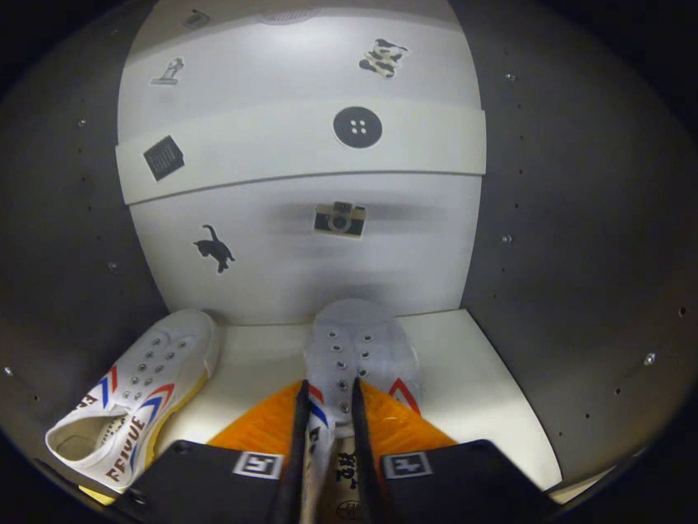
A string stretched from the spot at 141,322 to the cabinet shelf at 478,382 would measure 32.9 centimeters.
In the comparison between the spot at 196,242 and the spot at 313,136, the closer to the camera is the spot at 313,136.
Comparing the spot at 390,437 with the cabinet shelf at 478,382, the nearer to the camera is the spot at 390,437.
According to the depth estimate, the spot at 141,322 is 21.6 centimeters from the camera.
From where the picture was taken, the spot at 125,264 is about 20.1 centimeters away.
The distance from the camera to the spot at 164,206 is 21.5 centimeters.
